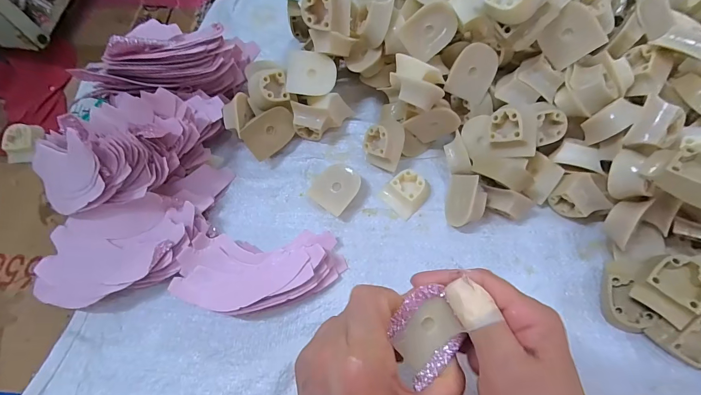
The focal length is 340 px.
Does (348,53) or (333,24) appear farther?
(348,53)

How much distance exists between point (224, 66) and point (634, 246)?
41.9 centimetres

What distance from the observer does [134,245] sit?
1.019 feet

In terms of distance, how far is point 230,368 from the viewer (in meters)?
0.287

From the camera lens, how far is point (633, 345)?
28.1 centimetres

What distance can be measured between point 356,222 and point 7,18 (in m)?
0.421

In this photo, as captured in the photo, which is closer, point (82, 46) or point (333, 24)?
point (333, 24)

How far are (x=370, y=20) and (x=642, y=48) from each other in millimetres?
248

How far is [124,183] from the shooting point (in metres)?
0.298

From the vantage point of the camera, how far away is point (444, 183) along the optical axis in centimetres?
35.2

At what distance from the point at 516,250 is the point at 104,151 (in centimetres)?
37.5

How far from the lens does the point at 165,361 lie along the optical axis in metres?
0.292

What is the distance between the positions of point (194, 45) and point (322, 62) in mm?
122

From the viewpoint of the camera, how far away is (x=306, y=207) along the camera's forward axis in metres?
0.349

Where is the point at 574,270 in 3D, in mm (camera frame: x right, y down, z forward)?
(207, 67, 311)

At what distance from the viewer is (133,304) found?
31.5cm

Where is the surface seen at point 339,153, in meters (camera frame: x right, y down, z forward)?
(-0.013, -0.049, 0.373)

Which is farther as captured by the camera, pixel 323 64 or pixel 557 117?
pixel 323 64

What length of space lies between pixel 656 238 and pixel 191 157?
444 millimetres

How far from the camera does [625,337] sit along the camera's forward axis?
11.20 inches

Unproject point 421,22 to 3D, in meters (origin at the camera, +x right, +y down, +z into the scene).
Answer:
(0.064, -0.159, 0.305)
